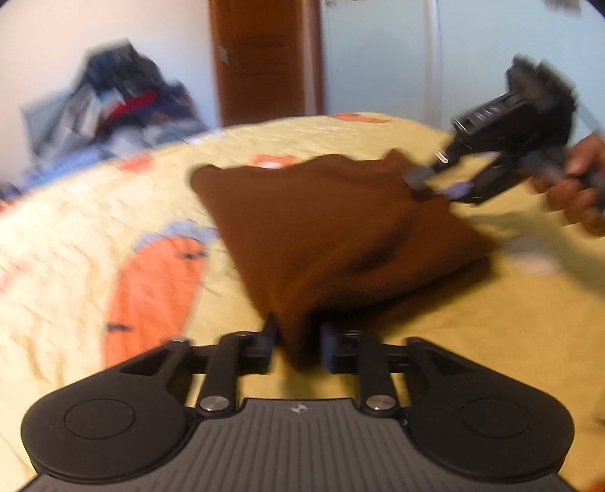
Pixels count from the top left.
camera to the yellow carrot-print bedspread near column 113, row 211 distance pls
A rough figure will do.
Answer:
342 mm
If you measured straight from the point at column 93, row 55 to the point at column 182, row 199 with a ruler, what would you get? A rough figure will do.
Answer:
2169 mm
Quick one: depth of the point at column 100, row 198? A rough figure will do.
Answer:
389 mm
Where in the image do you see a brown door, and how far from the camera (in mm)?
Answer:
column 264, row 61, 2197 mm
